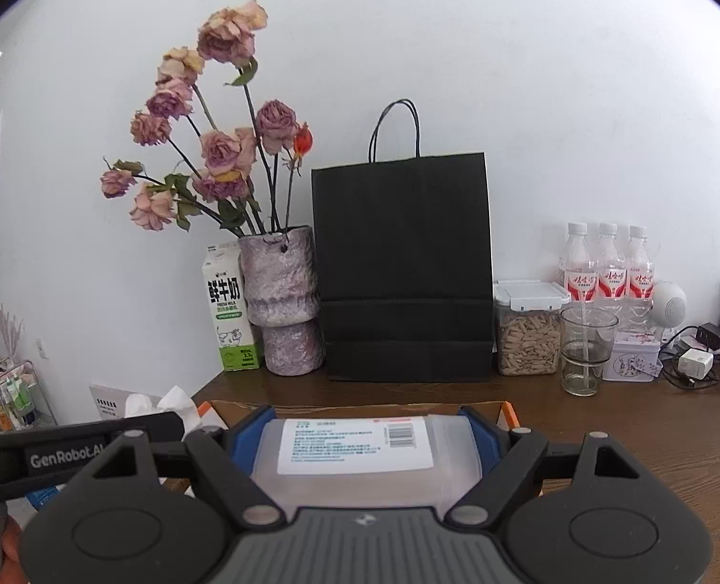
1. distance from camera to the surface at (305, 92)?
559 millimeters
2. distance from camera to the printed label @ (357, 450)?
101 millimeters
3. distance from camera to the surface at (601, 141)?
456 millimeters
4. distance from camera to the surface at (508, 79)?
473 millimeters
